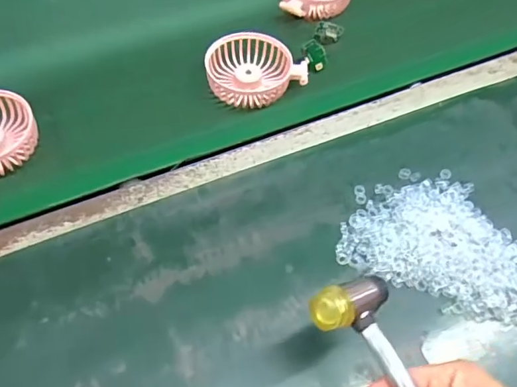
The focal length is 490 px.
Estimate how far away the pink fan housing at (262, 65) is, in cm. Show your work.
Edge pixels: (205, 69), (308, 69)
True span ≈ 10.9 cm
Span in the image = 308 - 205 = 103 px
Distance = focal length × true span / span in the image = 490 × 10.9 / 103 = 51.9 cm
